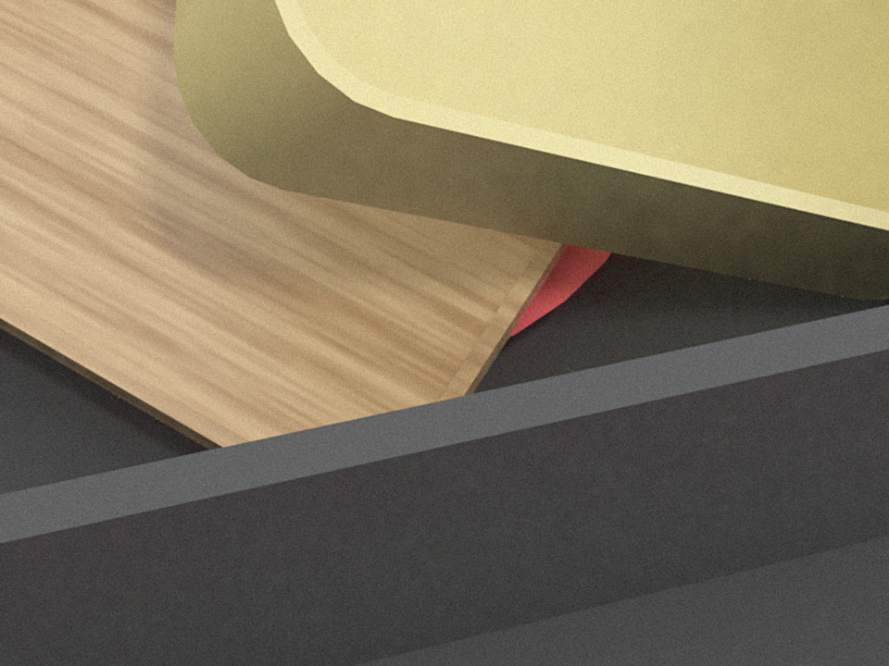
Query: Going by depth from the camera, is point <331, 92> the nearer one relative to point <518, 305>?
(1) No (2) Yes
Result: (2)
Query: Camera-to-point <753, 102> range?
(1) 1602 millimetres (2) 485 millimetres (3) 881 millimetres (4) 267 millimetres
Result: (2)
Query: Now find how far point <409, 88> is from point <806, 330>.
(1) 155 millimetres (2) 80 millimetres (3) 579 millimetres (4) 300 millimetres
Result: (1)
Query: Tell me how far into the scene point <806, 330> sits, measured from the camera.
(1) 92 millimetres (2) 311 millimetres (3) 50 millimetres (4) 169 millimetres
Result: (2)
